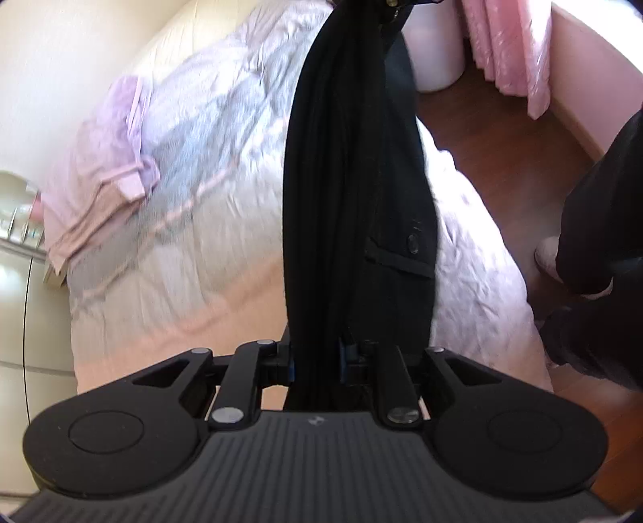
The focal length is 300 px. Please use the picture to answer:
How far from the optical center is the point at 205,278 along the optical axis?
1.902 ft

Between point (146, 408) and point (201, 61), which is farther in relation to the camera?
point (201, 61)

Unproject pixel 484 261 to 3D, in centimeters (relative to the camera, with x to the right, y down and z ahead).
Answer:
(21.4, -0.4, 34.4)

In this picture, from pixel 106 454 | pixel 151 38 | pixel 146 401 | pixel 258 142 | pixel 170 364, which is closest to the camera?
pixel 106 454

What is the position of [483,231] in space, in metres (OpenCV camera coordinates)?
(0.219, -0.044, 0.354)

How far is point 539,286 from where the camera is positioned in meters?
0.707

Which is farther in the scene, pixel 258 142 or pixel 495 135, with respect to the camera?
pixel 495 135

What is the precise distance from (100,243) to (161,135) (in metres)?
0.461

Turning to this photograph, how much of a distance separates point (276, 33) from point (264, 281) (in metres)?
0.685

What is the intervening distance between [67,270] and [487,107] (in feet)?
6.179

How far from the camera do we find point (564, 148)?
0.692 metres

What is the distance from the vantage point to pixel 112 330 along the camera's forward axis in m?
0.796

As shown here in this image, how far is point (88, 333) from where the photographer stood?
906 mm

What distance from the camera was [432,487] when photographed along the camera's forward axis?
0.131 feet

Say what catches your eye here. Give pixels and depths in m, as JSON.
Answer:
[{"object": "wooden floor", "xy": [494, 161], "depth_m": 0.827}, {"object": "bed", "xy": [193, 250], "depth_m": 0.630}]

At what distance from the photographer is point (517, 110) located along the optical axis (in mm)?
792

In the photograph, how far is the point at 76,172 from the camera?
743mm

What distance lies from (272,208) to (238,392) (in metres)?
0.476
